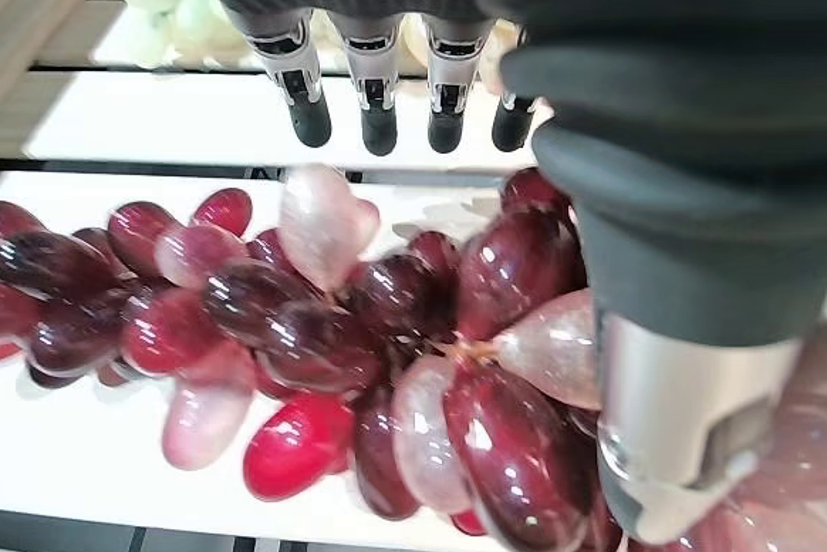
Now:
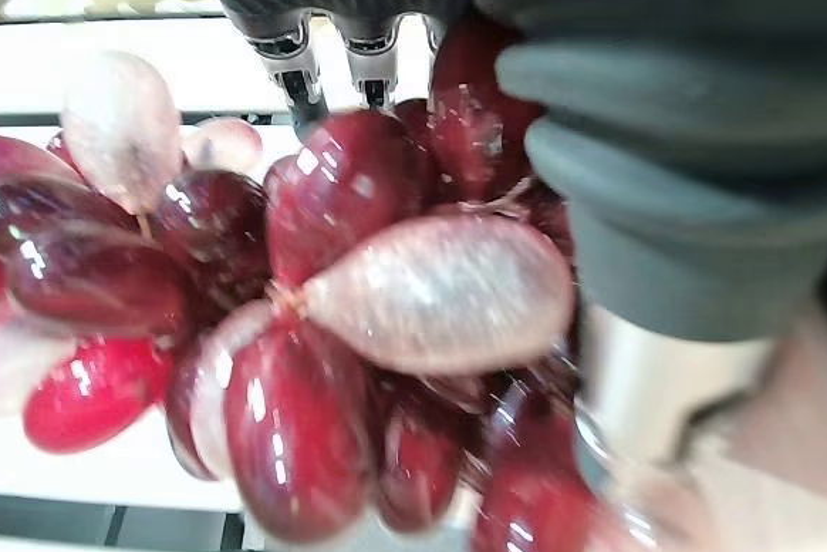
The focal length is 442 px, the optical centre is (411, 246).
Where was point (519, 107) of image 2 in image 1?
hidden
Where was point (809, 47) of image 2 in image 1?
on the gripper
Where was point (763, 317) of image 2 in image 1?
on the gripper
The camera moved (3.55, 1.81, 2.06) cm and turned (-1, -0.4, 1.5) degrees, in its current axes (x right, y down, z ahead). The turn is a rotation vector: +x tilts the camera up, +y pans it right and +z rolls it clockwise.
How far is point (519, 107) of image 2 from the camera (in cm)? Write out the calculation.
Match in image 1: hidden, so can't triangulate
Depth by eye ≈ 8.0 cm
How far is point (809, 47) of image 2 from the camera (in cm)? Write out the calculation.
Match in image 1: it moves with the camera, so can't triangulate
Depth by eye ≈ 4.4 cm
